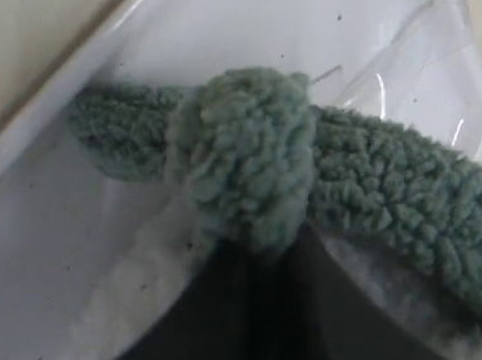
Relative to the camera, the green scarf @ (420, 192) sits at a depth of 13.2 cm.
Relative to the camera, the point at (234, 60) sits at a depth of 20.0 cm.
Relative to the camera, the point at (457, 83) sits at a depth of 28.1 cm.
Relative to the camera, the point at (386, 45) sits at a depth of 24.2 cm.
